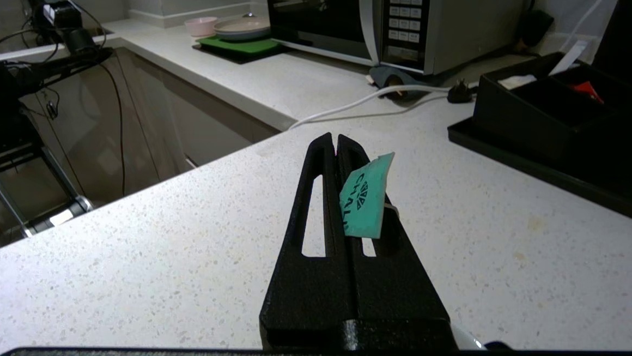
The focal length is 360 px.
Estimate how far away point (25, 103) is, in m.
1.19
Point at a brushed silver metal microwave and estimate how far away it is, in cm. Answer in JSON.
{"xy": [414, 18], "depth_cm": 59.1}
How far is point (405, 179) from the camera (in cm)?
42.0
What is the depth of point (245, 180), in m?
0.44
